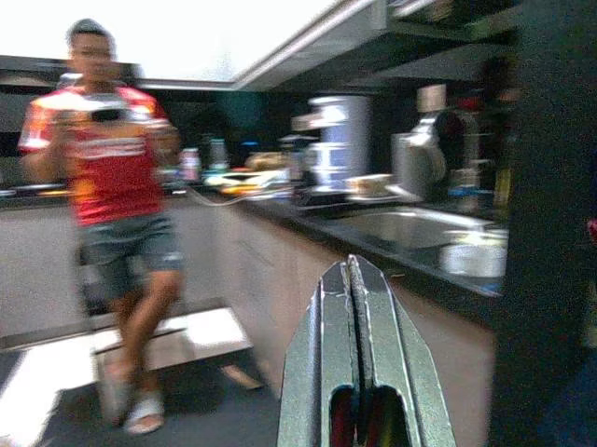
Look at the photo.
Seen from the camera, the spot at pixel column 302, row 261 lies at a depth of 101.3 centimeters.
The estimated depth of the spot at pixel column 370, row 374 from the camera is 7.1 centimeters.
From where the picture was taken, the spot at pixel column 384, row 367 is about 7.2 centimeters away.
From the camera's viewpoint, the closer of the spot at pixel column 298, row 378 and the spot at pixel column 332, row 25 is the spot at pixel column 298, row 378.
